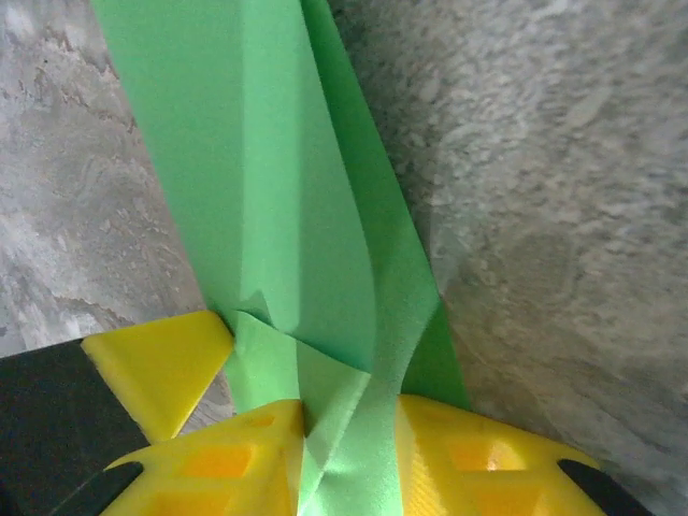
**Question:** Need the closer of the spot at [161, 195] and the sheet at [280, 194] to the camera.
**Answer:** the sheet at [280, 194]

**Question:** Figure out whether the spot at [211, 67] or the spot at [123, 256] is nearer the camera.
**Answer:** the spot at [211, 67]

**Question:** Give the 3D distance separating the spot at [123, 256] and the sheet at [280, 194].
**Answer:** 4.7 inches

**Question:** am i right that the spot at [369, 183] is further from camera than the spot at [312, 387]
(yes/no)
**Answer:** no

